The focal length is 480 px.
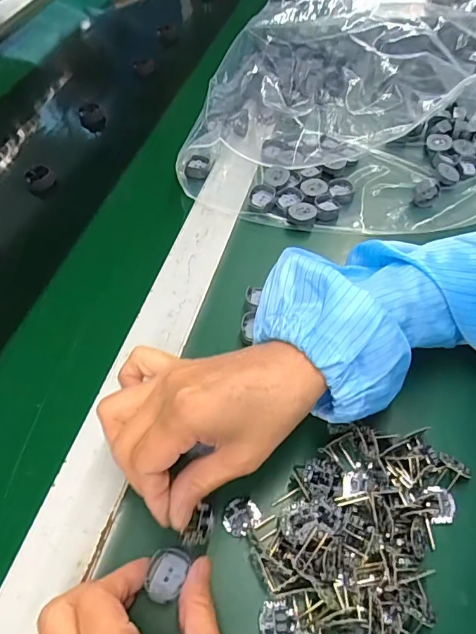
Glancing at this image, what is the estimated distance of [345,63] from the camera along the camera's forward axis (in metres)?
0.611

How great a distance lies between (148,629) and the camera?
29.1 centimetres

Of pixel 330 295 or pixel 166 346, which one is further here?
pixel 166 346

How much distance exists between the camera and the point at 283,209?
18.93 inches

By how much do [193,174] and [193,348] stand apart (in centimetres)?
19.1

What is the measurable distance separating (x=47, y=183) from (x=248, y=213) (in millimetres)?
222

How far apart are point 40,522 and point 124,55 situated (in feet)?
3.571

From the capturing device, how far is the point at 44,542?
312 mm

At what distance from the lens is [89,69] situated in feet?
3.675

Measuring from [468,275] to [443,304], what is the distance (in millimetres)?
29

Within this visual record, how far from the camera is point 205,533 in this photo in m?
0.285

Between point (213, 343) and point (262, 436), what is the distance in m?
0.249

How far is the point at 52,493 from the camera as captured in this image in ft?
1.082

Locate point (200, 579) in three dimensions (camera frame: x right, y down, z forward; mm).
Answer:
(-21, 153, 283)

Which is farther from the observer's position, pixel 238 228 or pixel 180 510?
pixel 238 228

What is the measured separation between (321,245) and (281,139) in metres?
0.150

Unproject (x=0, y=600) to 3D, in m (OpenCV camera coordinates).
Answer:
(-0.137, 0.165, 0.291)

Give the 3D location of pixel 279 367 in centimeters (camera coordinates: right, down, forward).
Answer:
(2.5, 2.9, 27.5)

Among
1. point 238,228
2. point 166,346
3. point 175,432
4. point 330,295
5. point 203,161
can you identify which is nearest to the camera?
point 175,432

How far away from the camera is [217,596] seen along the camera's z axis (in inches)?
11.39

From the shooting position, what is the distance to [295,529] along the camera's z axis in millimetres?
293

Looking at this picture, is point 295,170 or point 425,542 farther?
point 295,170

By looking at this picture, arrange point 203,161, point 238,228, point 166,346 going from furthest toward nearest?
point 203,161 > point 238,228 > point 166,346
